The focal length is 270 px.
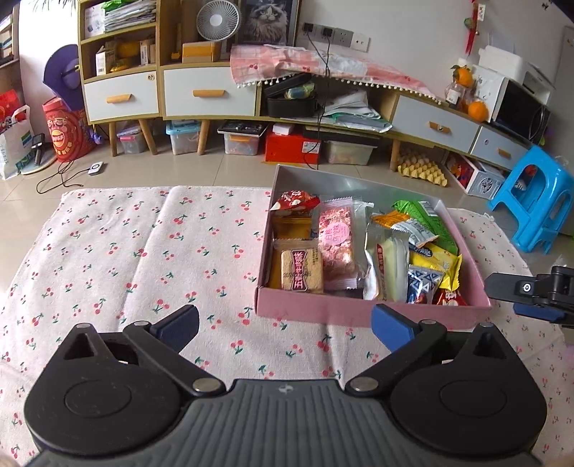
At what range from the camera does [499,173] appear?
107.2cm

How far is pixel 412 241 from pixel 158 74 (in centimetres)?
101.6

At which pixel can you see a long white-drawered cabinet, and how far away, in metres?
[212, 93], 0.851 metres

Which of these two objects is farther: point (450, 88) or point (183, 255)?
point (450, 88)

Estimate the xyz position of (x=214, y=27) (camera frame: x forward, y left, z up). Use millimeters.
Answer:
(756, 273, 839)

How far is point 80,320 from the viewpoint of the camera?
0.200m

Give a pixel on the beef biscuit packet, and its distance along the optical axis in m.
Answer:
(301,269), 0.220 m

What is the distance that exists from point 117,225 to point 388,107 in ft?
3.480

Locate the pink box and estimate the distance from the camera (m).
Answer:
(359, 311), 0.219 m

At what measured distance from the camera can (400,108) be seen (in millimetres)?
909

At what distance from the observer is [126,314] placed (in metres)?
0.217

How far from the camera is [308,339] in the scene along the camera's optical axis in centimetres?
22.5

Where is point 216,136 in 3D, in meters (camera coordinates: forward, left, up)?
(1.092, 0.304, 0.476)

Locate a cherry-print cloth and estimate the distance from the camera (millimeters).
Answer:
[144, 251], 272 millimeters

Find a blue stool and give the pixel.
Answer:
(531, 200)

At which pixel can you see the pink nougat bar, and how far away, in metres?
[337, 244], 0.244 metres

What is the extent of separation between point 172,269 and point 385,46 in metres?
1.305

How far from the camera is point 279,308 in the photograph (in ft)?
0.734

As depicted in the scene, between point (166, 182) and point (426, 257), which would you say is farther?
point (166, 182)

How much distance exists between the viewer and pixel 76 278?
0.231 m

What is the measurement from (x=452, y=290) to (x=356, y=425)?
0.839 feet

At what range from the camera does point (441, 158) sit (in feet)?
4.404
